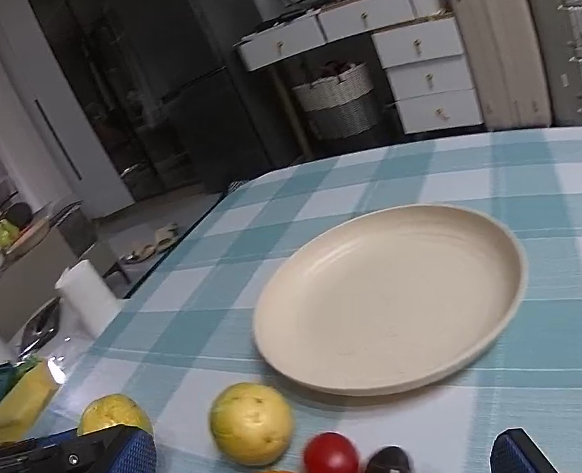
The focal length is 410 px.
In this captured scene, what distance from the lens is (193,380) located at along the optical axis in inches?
12.10

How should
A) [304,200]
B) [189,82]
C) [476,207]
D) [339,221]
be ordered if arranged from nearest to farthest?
[476,207] < [339,221] < [304,200] < [189,82]

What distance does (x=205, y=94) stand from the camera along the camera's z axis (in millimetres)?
2023

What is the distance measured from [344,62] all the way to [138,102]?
1.289m

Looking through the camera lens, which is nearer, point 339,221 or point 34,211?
point 339,221

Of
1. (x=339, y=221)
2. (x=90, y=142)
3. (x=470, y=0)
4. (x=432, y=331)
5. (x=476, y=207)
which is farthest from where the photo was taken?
(x=90, y=142)

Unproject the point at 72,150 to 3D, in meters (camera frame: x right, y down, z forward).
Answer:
(-1.717, -0.760, 2.878)

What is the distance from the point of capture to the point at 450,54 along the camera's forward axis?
1431 mm

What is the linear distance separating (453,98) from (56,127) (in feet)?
9.296

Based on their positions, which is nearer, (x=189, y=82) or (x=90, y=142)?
(x=189, y=82)

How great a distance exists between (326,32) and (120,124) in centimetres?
161.1

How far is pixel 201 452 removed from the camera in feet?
0.784

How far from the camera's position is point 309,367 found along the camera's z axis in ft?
0.859

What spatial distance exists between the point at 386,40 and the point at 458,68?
30.7cm

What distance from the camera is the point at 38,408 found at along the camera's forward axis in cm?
48.2

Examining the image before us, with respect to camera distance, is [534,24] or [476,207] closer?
[476,207]

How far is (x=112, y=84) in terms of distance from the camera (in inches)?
93.90

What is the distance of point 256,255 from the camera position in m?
0.450

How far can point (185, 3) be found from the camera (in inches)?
68.46

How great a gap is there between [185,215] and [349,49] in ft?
4.176

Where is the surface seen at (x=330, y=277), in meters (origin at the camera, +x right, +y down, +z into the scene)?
(0.033, 0.035, 0.343)

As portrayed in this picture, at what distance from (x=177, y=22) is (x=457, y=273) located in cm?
204.8

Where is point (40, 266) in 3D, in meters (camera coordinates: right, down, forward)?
(-0.778, 0.053, 1.097)
